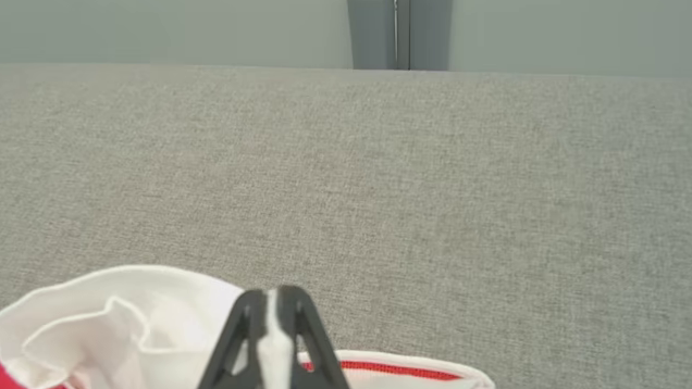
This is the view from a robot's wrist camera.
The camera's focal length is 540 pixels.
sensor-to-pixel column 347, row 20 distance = 631 mm
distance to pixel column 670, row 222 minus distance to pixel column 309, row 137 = -51 mm
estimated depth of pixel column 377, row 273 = 229 mm
